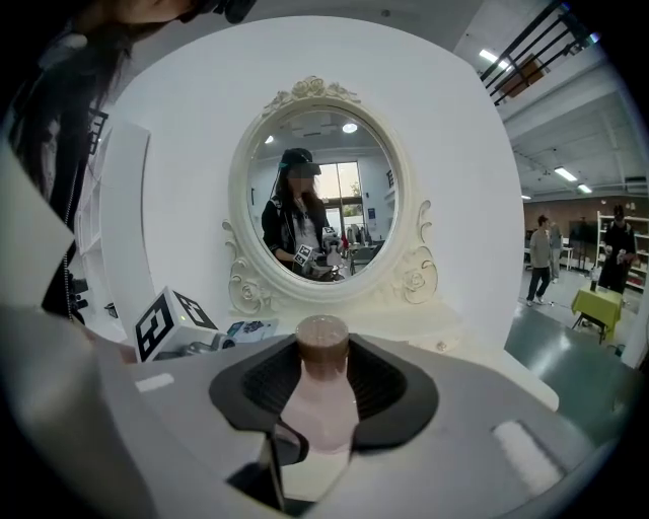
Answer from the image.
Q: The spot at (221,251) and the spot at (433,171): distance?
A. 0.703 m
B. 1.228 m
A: A. 0.703 m
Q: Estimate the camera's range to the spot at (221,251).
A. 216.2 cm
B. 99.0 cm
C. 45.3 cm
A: C. 45.3 cm
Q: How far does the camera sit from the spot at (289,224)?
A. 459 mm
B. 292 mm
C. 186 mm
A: A. 459 mm
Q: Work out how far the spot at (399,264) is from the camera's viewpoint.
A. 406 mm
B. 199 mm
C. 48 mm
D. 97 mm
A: A. 406 mm
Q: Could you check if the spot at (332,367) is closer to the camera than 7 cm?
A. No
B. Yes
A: A. No
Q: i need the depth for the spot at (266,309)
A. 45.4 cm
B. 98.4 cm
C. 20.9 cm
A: A. 45.4 cm
